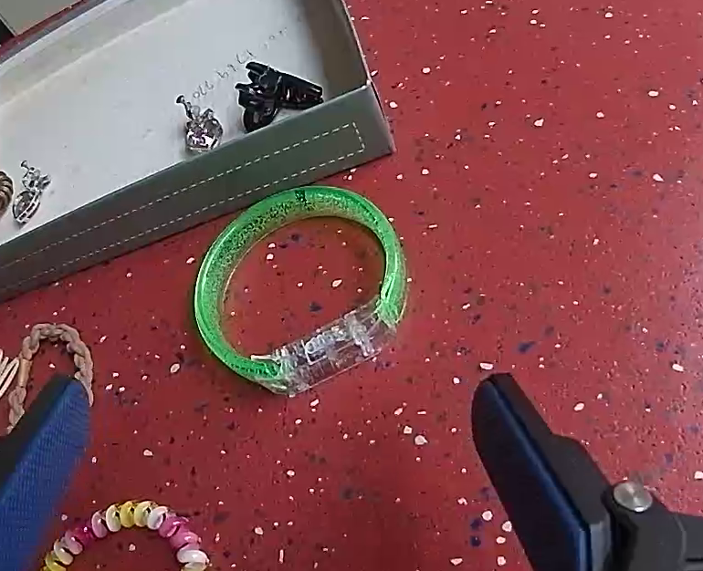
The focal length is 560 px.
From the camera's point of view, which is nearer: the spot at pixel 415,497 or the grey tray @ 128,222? The spot at pixel 415,497.
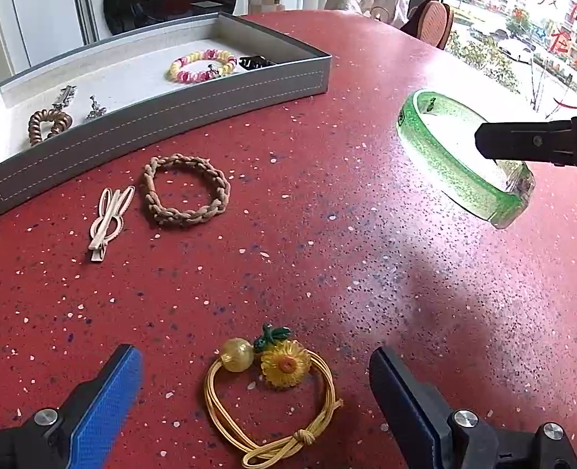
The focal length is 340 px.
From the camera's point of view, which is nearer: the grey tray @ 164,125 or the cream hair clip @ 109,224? The cream hair clip.
